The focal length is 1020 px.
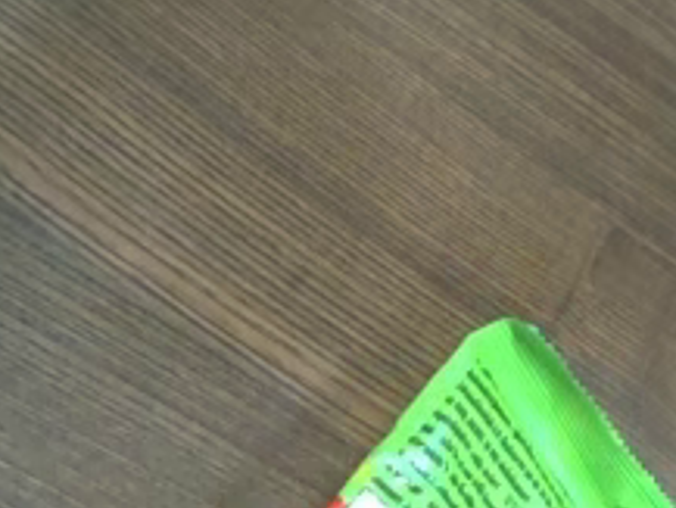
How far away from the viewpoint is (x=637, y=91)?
13.06 inches

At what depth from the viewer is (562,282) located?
0.31 m

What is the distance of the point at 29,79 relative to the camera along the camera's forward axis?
0.26 m

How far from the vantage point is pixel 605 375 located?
1.034 feet

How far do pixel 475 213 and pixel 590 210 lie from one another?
1.59 inches

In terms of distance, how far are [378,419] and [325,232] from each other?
54 mm

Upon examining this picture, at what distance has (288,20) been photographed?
0.29m

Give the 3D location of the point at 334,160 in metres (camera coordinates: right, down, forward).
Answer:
(-0.002, -0.027, 0.288)

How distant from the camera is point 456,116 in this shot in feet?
1.00

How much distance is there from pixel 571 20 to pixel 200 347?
159 millimetres

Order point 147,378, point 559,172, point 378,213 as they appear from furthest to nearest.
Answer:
1. point 559,172
2. point 378,213
3. point 147,378

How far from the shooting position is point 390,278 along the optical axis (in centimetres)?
29.1

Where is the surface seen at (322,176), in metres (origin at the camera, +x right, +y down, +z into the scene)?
(-0.005, -0.022, 0.286)

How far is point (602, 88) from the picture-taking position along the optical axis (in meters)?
0.33

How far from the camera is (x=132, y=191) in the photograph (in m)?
0.27

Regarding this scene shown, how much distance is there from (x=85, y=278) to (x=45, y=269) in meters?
0.01

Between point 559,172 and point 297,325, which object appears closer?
point 297,325

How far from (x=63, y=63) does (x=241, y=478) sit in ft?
0.39

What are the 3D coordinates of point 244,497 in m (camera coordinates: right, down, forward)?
(-0.025, 0.064, 0.267)

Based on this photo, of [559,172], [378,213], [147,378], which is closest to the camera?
[147,378]

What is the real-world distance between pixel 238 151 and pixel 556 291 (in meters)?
0.11

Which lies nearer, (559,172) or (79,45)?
(79,45)
